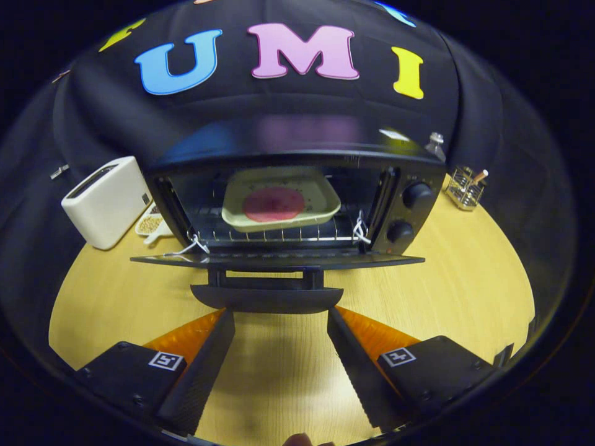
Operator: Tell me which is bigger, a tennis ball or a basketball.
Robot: A basketball
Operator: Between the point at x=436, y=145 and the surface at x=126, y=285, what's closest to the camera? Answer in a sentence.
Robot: Measured from the camera, the closer of the point at x=436, y=145 and the surface at x=126, y=285 is the surface at x=126, y=285.
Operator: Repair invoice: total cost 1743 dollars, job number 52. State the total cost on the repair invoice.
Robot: 1743 dollars
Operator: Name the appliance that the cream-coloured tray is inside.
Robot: The black toaster oven
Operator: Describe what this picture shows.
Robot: A two-fingered gripper faces an open black toaster oven with a cream tray inside, on a wooden table with a white toaster to the left and colourful letters on a dark cloth behind.
